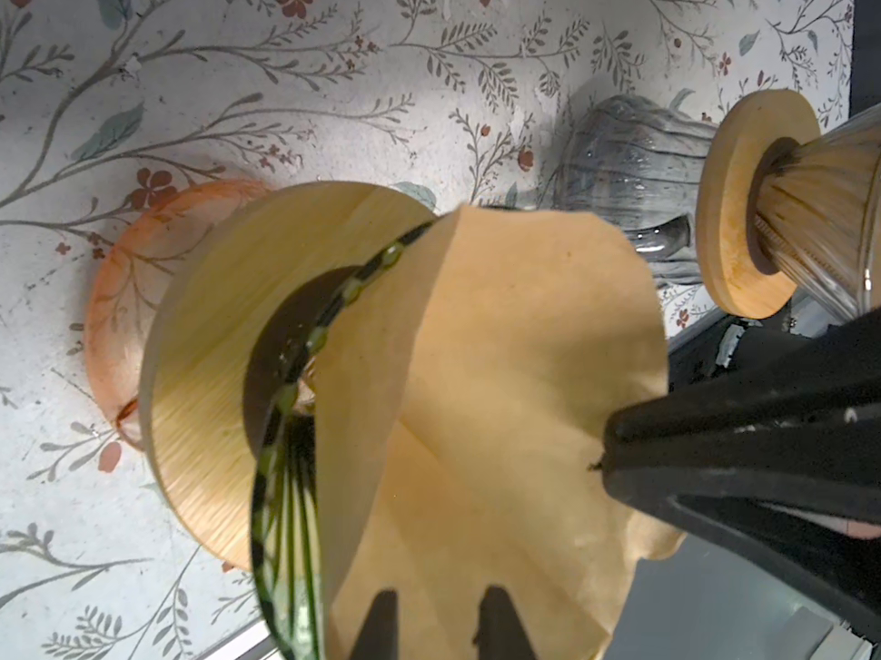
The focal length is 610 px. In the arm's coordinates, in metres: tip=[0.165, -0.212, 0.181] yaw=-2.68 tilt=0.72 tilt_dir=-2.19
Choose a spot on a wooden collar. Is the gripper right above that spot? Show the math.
Wooden collar: at (207, 381)
Where the gripper would land: (253, 463)
Error right in the image ≈ -0.009 m
Error up in the image ≈ 0.021 m
Image right, in the arm's axes = (cos(yaw), sin(yaw)) = (cos(-2.68), sin(-2.68)) = (-0.895, -0.445)
Image up, in the arm's axes = (-sin(yaw), cos(yaw)) = (0.445, -0.895)
Move = error right * image right + error up * image up = -0.009 * (-0.895, -0.445) + 0.021 * (0.445, -0.895) = (0.017, -0.015) m
New position = tip + move = (0.165, -0.212) + (0.017, -0.015) = (0.182, -0.227) m
Distance to move = sqrt(0.017^2 + (-0.015)^2) = 0.023 m
Lined up (within 0.02 m)? 0.023 >= 0.02, so no
